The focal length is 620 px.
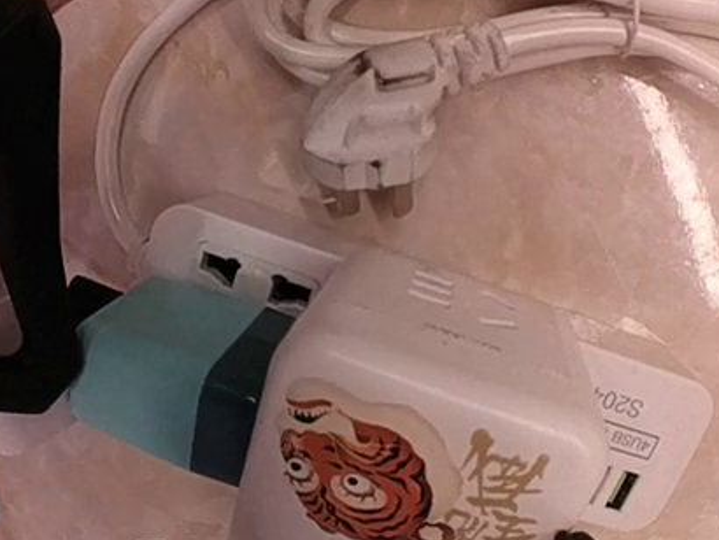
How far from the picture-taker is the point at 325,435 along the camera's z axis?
10.0 centimetres

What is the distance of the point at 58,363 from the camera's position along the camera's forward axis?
11.2 cm

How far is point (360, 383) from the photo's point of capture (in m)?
0.10

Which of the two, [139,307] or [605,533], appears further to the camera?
[605,533]

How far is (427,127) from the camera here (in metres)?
0.14

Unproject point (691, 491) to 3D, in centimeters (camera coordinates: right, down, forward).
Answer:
(11.2, 7.5, 18.0)

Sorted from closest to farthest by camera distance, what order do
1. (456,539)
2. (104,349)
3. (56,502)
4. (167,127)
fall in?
(456,539) < (104,349) < (167,127) < (56,502)

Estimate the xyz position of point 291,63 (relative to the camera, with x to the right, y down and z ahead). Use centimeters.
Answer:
(-1.8, -5.5, 16.0)

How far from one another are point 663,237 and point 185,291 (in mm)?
134

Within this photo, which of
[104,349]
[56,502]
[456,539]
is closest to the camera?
[456,539]

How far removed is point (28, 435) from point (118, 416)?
0.02 metres

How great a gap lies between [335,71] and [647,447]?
0.415 ft

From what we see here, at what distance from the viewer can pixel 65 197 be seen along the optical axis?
191mm

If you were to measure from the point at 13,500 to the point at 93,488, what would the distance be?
1.89 inches

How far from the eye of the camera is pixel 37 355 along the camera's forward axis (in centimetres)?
10.7

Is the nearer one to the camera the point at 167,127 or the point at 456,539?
the point at 456,539

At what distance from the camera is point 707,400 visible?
0.14 m

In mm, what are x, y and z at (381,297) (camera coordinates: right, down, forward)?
(4, 5, 119)

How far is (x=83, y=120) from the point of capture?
185 millimetres

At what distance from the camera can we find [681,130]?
160 millimetres

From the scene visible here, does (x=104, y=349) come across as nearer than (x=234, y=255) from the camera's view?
Yes

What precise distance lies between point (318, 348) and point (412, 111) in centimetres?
6.7

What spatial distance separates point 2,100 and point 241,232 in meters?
0.09
